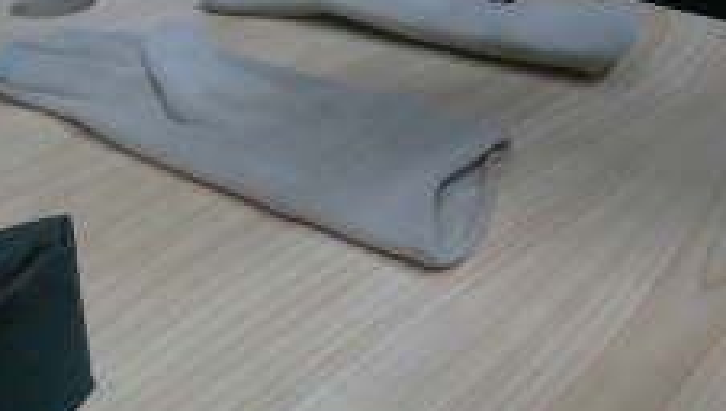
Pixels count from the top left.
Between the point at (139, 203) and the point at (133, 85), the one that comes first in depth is the point at (139, 203).
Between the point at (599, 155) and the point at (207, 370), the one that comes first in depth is the point at (207, 370).
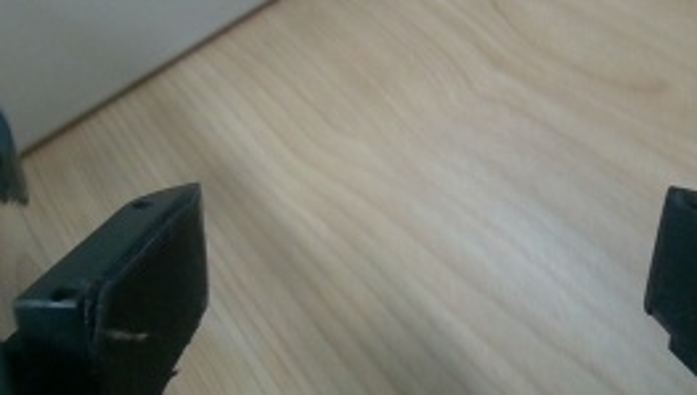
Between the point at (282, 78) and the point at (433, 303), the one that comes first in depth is the point at (433, 303).
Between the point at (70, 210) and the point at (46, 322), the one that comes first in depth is the point at (46, 322).
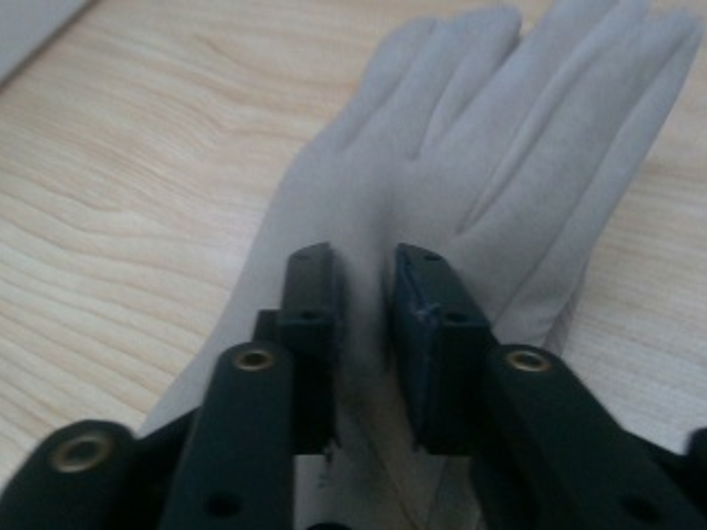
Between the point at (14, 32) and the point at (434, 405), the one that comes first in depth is the point at (434, 405).
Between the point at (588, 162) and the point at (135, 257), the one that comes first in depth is the point at (588, 162).
